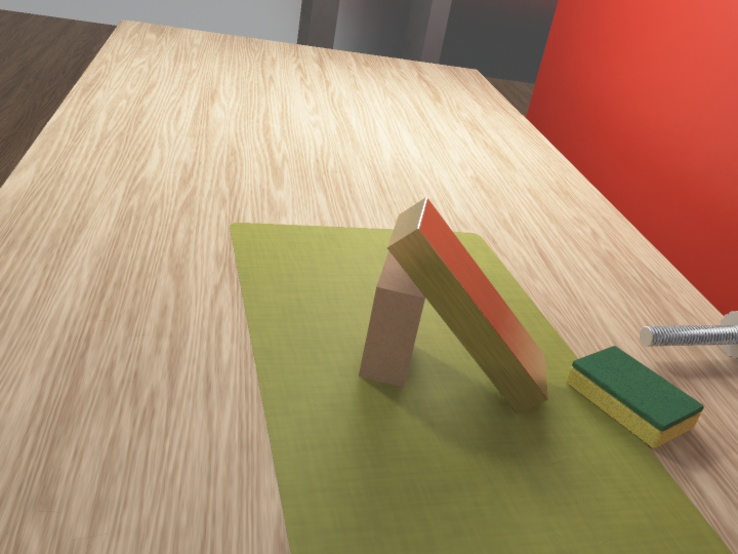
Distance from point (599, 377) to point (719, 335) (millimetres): 179
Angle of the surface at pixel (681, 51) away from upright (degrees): 0
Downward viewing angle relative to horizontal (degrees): 29
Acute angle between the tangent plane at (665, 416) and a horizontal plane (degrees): 0
